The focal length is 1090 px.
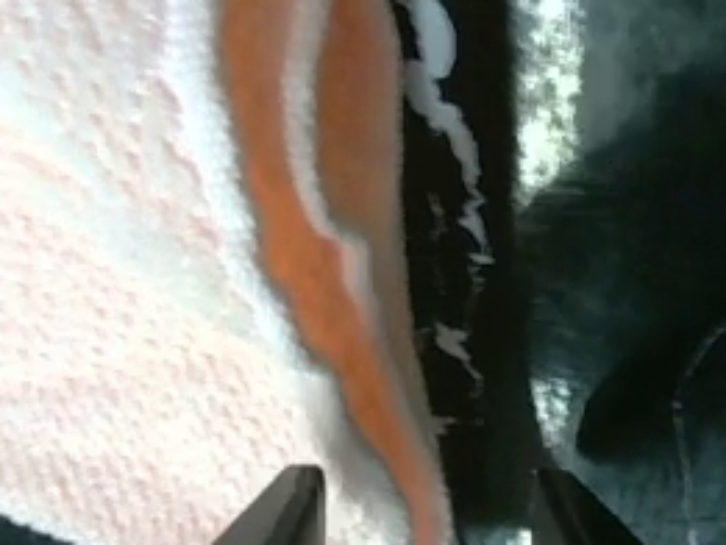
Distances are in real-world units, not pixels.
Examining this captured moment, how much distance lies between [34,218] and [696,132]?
0.093m

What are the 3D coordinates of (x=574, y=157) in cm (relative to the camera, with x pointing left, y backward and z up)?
(-2.4, -12.6, 1.3)

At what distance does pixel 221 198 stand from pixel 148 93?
14 mm

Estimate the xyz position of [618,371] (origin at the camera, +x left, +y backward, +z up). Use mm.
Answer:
(-33, -138, -13)

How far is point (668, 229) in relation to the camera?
0.123m

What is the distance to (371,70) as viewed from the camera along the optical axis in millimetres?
124

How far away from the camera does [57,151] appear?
0.139 metres

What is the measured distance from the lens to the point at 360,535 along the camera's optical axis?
0.497ft

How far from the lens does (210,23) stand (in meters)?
0.109

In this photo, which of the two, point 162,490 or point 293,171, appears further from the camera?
point 162,490

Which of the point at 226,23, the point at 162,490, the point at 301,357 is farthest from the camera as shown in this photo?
the point at 162,490

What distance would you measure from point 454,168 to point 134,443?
7.7 cm

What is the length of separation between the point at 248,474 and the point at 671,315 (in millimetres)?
73

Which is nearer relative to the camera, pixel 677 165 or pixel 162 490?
pixel 677 165

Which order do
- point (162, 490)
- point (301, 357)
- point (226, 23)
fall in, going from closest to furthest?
1. point (226, 23)
2. point (301, 357)
3. point (162, 490)

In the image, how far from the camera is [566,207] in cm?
13.0

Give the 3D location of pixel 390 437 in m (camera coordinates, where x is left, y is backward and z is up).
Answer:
(-0.004, -0.140, -0.021)

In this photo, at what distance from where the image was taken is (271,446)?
0.533ft

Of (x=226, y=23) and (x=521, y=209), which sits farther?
(x=521, y=209)

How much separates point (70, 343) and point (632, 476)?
88mm

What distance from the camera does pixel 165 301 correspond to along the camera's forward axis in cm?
15.4

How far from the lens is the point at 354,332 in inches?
5.17

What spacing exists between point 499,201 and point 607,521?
42mm
